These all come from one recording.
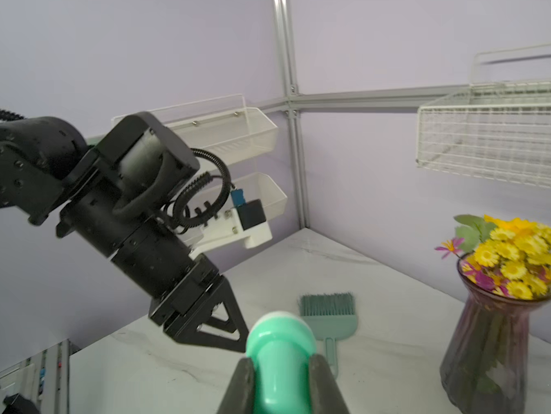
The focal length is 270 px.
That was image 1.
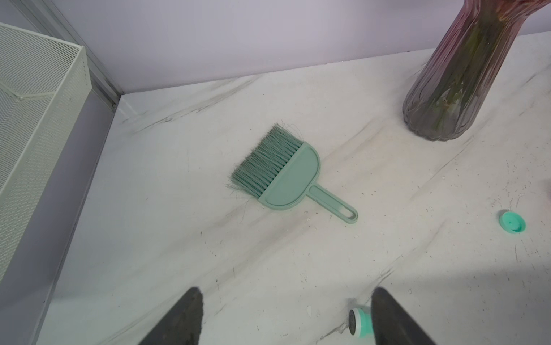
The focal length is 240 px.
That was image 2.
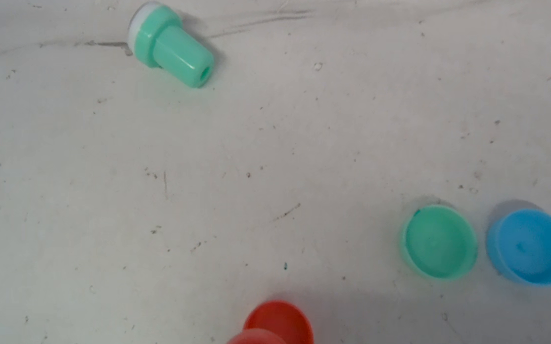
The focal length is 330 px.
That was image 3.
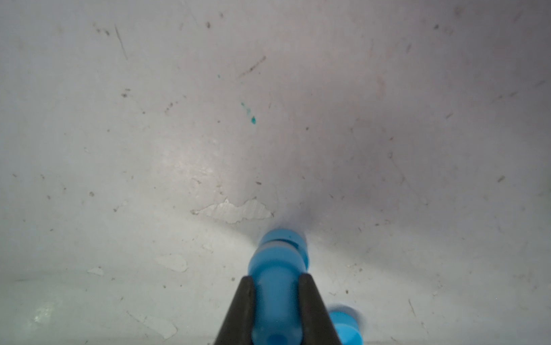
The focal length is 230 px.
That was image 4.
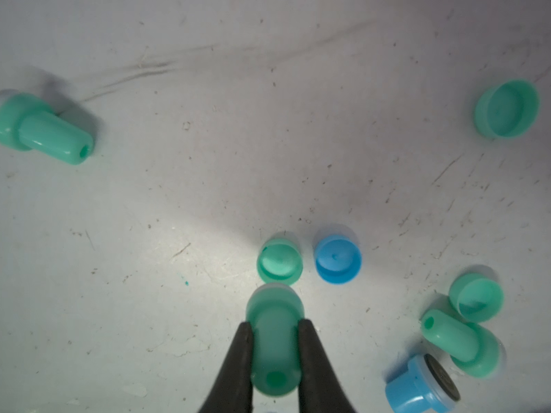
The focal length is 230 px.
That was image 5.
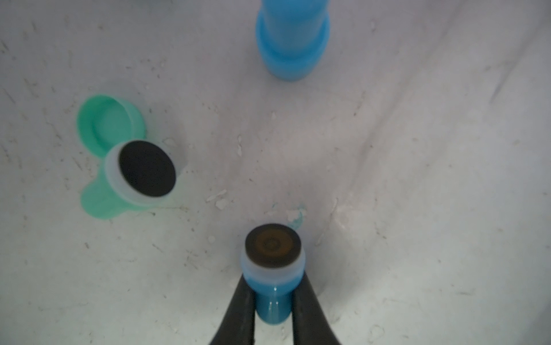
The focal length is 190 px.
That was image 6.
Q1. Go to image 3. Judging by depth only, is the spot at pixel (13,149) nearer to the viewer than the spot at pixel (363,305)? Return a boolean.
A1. false

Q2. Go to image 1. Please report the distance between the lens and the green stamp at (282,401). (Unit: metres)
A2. 0.075 m

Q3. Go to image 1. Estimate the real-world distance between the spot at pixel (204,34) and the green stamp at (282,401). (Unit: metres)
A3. 0.755 m

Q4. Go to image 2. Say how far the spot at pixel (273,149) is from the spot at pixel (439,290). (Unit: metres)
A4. 0.287 m

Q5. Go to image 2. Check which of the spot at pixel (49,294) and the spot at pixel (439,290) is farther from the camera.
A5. the spot at pixel (49,294)

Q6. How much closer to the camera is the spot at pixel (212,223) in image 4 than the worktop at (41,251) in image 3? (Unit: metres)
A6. 0.022 m

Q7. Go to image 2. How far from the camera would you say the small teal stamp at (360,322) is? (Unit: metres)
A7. 0.264 m

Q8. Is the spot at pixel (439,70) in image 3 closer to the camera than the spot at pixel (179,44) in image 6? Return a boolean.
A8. false

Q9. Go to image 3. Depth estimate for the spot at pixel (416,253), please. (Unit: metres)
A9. 0.135 m

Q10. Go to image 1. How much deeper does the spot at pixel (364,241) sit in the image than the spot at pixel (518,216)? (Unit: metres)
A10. 0.310 m

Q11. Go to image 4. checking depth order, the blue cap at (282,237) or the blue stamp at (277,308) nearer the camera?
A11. the blue stamp

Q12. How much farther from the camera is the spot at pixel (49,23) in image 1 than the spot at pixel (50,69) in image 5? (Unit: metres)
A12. 0.401 m

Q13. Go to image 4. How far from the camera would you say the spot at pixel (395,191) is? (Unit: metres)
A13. 0.107 m

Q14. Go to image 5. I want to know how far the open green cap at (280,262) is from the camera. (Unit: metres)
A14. 0.138 m

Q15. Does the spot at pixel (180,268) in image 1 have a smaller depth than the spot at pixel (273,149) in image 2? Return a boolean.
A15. true

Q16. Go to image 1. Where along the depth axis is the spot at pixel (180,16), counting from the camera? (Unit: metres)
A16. 0.634 m

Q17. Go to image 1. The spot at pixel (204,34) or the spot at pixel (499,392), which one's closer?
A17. the spot at pixel (499,392)

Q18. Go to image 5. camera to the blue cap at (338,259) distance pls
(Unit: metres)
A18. 0.138 m

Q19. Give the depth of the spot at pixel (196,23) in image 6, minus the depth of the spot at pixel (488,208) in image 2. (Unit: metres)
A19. -0.237 m

